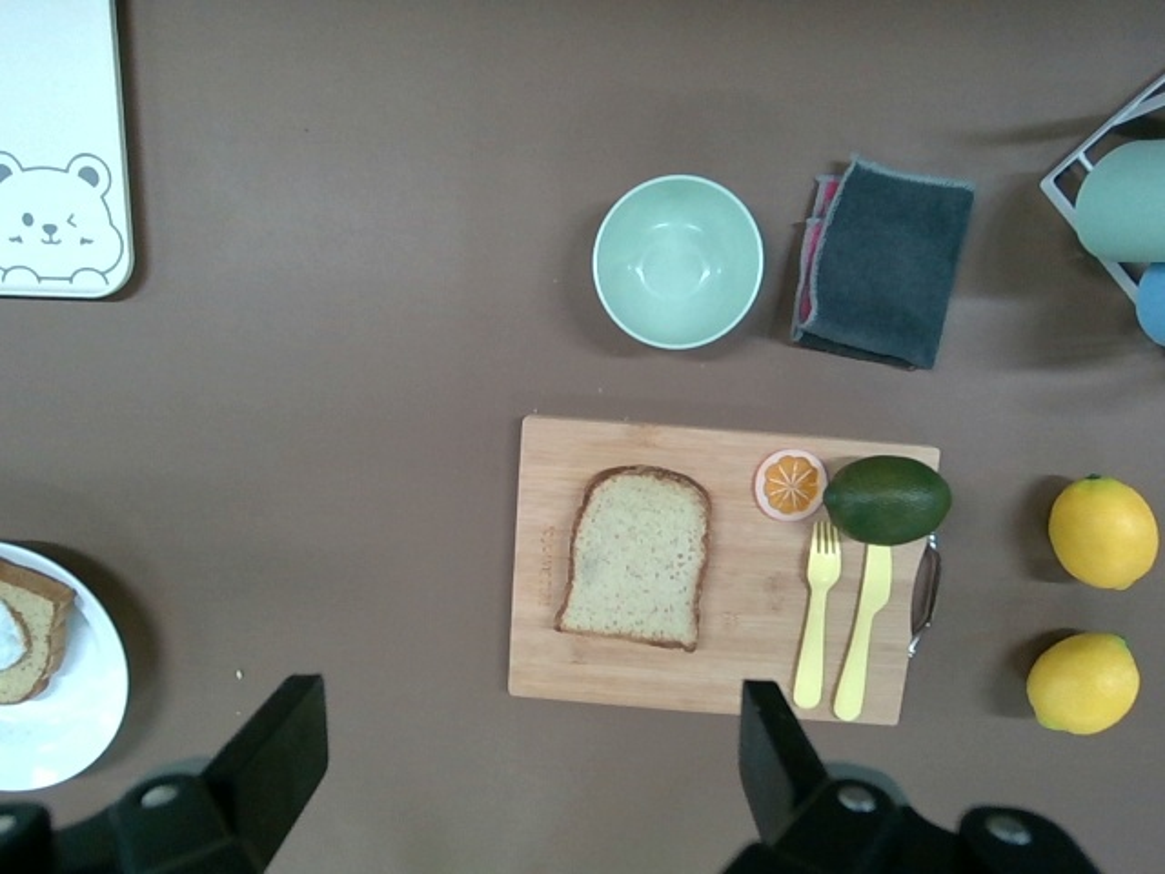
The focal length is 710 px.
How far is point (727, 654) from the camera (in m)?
0.579
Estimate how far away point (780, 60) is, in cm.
52.1
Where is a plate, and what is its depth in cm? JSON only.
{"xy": [55, 736], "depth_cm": 60.9}
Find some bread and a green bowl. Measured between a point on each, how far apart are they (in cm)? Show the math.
Bread: at (638, 572), depth ≈ 57.0 cm
Green bowl: at (678, 264), depth ≈ 53.4 cm
Offset in the image plane ≈ 24.1 cm
Depth offset = 57.0 - 53.4 = 3.6 cm
Straight-line distance = √(offset in the image plane² + depth offset²) = √(24.1² + 3.6²) = 24.4 cm
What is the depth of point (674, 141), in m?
0.532
